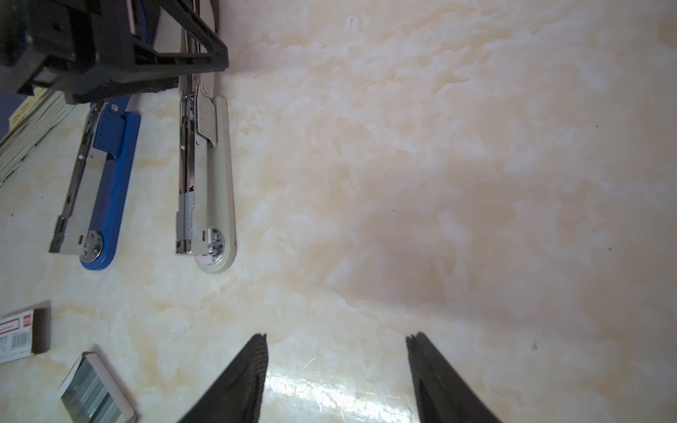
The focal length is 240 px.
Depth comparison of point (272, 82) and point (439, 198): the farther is point (272, 82).
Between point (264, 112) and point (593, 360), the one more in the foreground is point (593, 360).
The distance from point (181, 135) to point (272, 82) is 9.2 centimeters.
